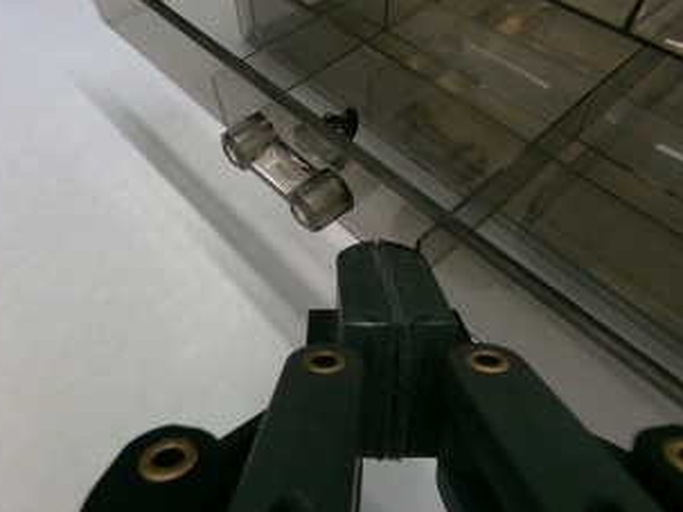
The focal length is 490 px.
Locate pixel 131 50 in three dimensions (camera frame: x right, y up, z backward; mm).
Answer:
(-95, 93, -219)

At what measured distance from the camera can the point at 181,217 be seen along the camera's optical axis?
0.164 metres

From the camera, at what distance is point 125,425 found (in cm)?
12.5

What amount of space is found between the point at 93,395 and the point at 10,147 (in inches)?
4.42

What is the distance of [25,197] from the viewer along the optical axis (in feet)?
0.554

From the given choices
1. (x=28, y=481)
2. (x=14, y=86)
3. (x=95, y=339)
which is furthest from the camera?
(x=14, y=86)

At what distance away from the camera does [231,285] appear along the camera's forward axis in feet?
0.491

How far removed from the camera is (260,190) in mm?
171

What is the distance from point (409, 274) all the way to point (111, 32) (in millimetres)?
214

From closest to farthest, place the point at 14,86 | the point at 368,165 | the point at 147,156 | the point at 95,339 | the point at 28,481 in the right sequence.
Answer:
the point at 368,165, the point at 28,481, the point at 95,339, the point at 147,156, the point at 14,86

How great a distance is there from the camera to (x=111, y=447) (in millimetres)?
122

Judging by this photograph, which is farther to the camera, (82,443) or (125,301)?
(125,301)

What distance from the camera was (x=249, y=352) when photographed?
0.137 metres

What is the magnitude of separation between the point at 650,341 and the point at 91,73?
23.0 centimetres

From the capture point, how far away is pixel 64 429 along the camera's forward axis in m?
0.124

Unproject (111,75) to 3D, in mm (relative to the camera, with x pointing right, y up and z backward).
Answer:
(-100, 78, -209)

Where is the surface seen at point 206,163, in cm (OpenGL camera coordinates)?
(-5.0, 3.4, -17.9)

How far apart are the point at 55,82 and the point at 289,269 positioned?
14.3 cm

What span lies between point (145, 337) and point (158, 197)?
0.175 feet

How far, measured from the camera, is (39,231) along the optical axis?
160mm

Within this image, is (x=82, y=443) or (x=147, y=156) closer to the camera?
(x=82, y=443)

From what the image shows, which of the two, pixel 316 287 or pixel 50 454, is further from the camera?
pixel 316 287
